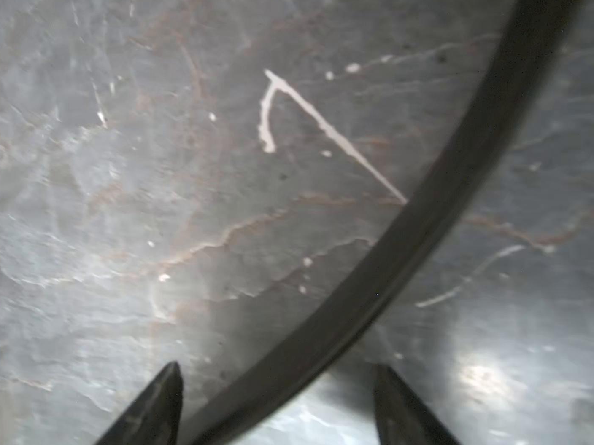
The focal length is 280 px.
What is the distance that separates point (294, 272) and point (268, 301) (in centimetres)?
1.5

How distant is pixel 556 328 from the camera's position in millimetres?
82

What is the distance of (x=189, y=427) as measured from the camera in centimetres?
8.2

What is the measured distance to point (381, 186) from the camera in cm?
8.8

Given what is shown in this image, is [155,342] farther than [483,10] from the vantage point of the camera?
Yes

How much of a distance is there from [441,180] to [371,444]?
3.39 inches

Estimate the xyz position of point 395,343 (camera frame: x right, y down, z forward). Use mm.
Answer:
(32, 36, 94)

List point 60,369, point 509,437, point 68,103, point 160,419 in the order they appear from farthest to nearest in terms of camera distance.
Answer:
point 60,369, point 68,103, point 509,437, point 160,419

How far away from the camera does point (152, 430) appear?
66 millimetres

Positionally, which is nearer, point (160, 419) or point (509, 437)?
point (160, 419)

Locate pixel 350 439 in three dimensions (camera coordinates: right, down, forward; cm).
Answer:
(1.9, 7.1, 10.3)

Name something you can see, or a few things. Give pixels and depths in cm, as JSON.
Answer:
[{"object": "strap", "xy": [462, 171], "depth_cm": 8.2}]

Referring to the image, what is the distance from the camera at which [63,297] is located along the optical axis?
13.2cm

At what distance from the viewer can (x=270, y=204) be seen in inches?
3.88

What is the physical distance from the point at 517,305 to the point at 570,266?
1.6 cm

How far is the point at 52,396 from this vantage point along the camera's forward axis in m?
0.144

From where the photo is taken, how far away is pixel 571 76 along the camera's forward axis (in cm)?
7.3

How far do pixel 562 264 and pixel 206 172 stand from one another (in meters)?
0.111
